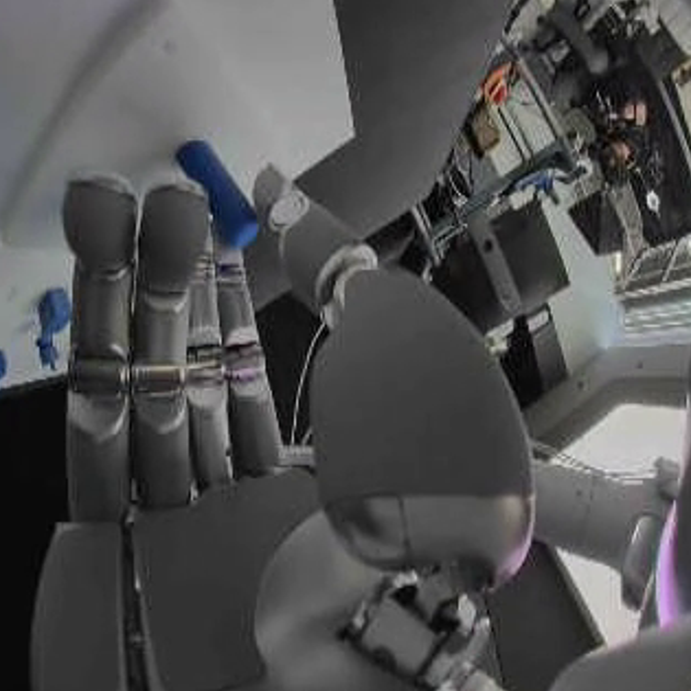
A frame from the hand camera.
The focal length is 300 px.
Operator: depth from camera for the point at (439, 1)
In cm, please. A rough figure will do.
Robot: 12 cm
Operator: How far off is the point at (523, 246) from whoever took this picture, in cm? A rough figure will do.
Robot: 106 cm
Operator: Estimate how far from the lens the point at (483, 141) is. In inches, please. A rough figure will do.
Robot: 39 in
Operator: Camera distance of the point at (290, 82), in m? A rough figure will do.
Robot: 0.12 m
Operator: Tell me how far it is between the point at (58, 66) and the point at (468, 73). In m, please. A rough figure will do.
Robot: 0.28 m
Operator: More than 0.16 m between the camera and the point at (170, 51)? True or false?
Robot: false
